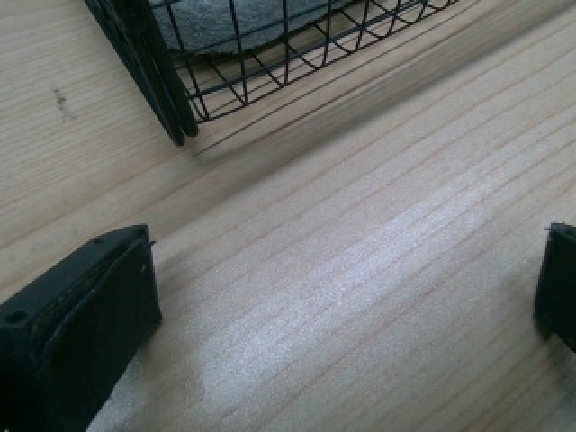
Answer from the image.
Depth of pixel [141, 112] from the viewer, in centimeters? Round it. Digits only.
13
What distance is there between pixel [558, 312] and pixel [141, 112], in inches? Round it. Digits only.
5
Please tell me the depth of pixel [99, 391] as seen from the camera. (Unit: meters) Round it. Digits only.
0.07
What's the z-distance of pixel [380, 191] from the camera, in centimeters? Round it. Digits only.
12
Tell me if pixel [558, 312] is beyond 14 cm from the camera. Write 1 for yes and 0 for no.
0
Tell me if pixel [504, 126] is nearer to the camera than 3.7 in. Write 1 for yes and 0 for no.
0
